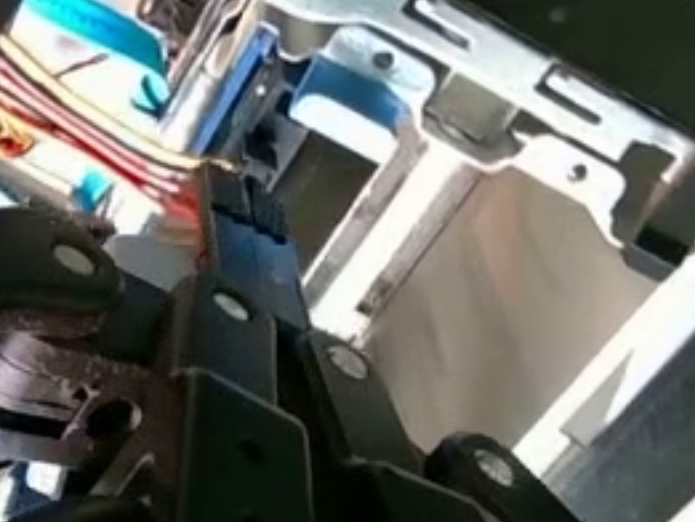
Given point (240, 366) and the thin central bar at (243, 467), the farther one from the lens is point (240, 366).
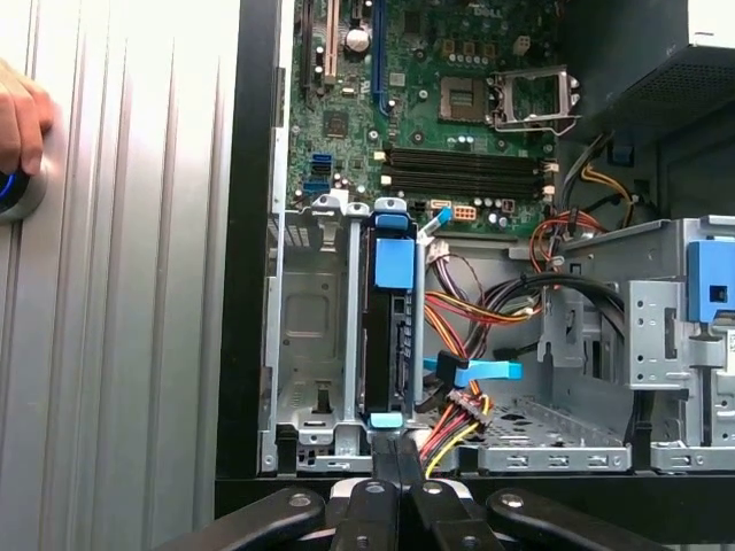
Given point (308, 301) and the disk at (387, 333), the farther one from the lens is point (308, 301).
